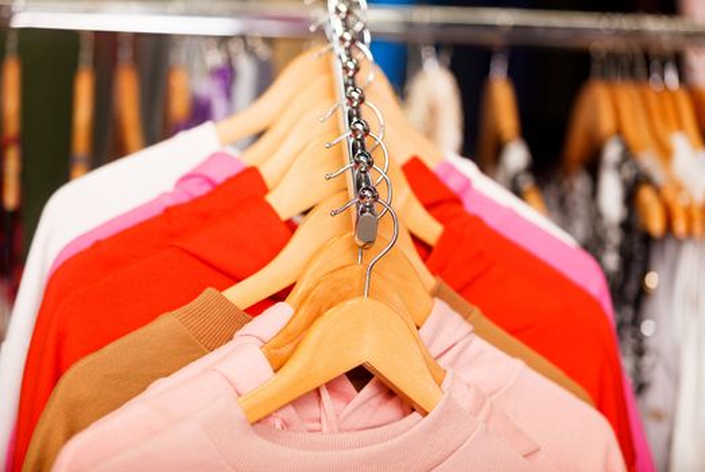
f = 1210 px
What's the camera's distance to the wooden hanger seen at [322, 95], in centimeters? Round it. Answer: The depth is 141 centimeters.
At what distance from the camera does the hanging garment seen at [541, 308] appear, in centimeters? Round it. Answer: I'd say 135 centimeters.
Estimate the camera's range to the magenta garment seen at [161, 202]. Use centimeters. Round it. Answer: The camera is 134 centimeters from the magenta garment seen at [161, 202].
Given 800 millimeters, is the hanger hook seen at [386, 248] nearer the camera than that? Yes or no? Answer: No
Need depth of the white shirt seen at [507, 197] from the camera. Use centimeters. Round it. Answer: Around 152 centimeters.
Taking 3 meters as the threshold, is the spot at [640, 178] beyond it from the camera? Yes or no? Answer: No
